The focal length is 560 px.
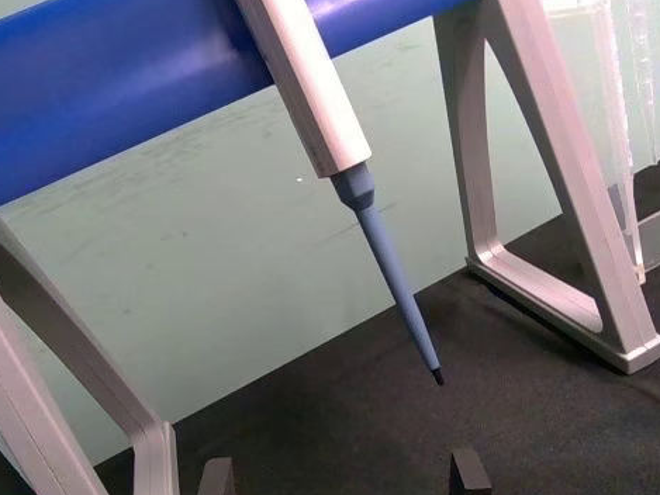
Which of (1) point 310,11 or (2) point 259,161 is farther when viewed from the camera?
(2) point 259,161

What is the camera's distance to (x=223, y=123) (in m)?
0.645

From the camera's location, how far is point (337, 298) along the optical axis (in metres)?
0.767

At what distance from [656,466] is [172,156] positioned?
54.6cm

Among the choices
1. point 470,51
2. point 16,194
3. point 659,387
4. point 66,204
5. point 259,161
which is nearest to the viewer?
point 16,194

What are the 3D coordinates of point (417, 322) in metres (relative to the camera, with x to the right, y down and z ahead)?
(0.039, 0.034, 0.251)

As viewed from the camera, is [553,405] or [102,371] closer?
[553,405]

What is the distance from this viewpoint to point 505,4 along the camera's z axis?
10.02 inches

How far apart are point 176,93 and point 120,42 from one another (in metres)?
0.030

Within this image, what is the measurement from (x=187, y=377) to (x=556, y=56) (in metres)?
0.601

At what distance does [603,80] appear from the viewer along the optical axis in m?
0.324

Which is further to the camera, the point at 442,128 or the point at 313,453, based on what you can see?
the point at 442,128

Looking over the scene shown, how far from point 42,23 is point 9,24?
0.014m

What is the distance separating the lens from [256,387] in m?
0.411

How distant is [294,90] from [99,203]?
1.546 ft

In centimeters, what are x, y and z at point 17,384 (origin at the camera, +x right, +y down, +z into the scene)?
(-13.0, 5.7, 22.6)

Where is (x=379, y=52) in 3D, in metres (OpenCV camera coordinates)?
(0.061, -0.242, 0.693)

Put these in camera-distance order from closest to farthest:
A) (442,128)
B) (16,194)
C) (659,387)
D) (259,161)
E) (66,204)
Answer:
(16,194) → (659,387) → (66,204) → (259,161) → (442,128)

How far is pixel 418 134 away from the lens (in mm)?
747

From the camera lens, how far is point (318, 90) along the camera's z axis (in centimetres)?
21.7

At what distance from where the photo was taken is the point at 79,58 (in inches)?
8.93

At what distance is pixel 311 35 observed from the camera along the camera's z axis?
21.6 centimetres

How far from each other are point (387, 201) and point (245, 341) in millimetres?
267
